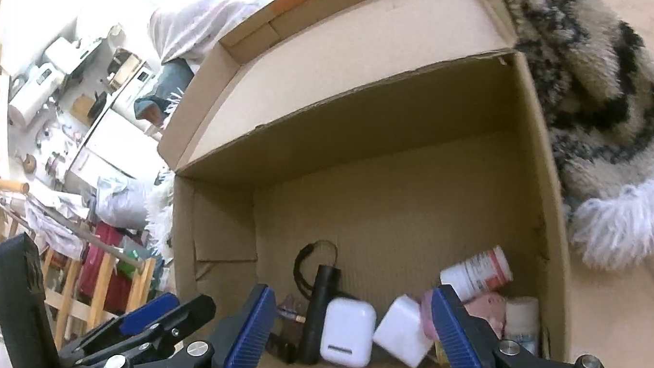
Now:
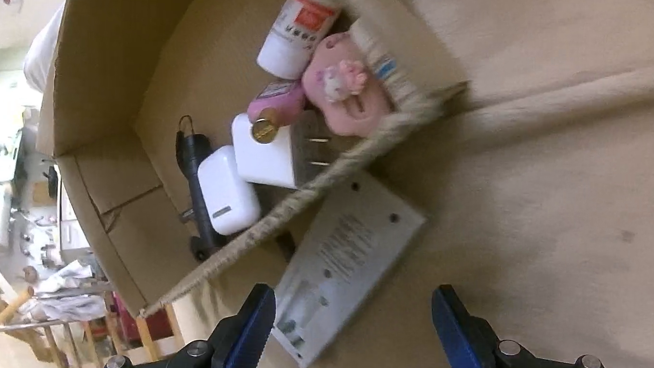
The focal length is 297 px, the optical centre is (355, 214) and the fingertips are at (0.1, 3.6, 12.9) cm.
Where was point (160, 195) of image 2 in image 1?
[250, 269]
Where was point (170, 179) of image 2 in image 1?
[275, 268]
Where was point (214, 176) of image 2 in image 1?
[345, 318]
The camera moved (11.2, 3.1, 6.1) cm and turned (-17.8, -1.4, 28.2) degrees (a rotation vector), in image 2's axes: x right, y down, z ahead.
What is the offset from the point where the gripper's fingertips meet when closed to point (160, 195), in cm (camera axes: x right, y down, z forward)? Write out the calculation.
Same point in image 1: (250, 269)
Lens distortion: too large to triangulate
Depth by eye ≈ 25.5 cm
Right of the camera ≈ -19.9 cm
Down from the camera ≈ -1.9 cm
From the fingertips = (right, down, depth) − fingertips = (-19.9, -1.9, 25.5) − (0.1, 3.6, 12.9) = (-20.0, -5.5, 12.6) cm
Between the fingers? no
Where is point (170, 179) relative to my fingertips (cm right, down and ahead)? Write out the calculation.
Same point in image 1: (275, 268)
Lens distortion: too large to triangulate
Depth by eye ≈ 24.7 cm
Right of the camera ≈ -18.0 cm
Down from the camera ≈ -3.4 cm
From the fingertips = (right, down, depth) − fingertips = (-18.0, -3.4, 24.7) − (0.1, 3.6, 12.9) = (-18.1, -7.0, 11.8) cm
Between the fingers? no
